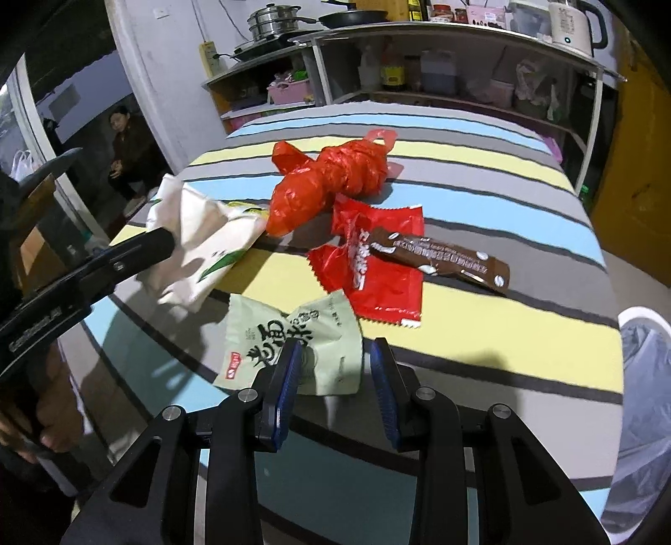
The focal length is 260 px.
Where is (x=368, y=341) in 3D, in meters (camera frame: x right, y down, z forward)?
(0.018, 0.031, 0.130)

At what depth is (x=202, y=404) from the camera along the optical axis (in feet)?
0.399

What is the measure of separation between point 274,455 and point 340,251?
111 mm

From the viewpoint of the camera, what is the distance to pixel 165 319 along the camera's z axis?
16.7 centimetres

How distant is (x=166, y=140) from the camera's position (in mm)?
1015

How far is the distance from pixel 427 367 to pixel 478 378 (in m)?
0.027

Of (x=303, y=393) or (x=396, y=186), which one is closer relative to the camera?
(x=303, y=393)

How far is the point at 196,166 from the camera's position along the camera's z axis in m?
0.373

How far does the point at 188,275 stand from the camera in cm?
14.1

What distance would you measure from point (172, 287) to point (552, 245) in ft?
0.844

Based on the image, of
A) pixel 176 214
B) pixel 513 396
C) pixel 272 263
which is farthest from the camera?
pixel 272 263

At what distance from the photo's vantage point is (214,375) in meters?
0.133

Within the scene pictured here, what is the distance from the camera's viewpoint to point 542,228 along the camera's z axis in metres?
0.149

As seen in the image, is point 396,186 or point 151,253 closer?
point 151,253

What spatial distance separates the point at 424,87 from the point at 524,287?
113.8 cm

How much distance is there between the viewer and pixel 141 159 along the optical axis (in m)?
1.340

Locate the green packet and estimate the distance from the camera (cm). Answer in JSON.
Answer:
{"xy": [331, 349], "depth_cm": 12.4}

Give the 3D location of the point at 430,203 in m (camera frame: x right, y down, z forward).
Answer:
(0.076, -0.062, 0.188)
